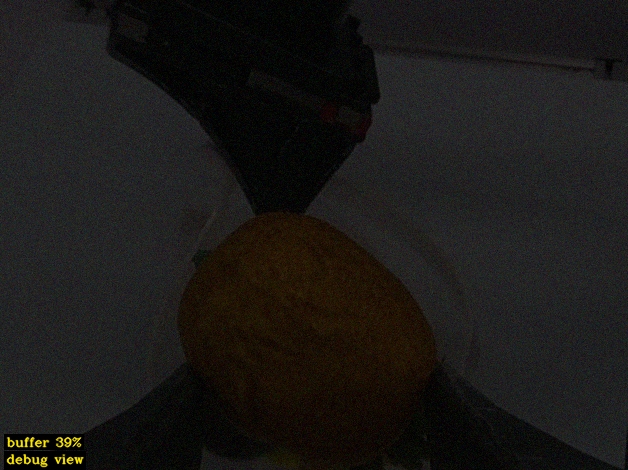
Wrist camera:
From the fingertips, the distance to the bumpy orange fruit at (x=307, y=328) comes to three centimetres.
